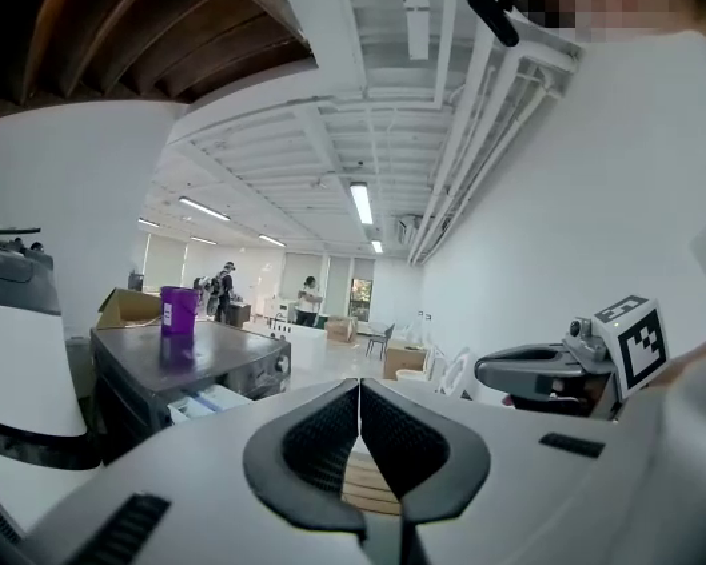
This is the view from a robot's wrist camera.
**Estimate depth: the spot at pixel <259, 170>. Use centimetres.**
246

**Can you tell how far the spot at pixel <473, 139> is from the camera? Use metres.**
1.13

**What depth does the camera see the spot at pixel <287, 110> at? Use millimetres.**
1173

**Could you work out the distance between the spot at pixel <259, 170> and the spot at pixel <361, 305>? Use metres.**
3.40

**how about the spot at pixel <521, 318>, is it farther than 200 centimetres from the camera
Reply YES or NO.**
NO.

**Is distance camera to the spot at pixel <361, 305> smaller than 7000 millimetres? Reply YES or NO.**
YES.

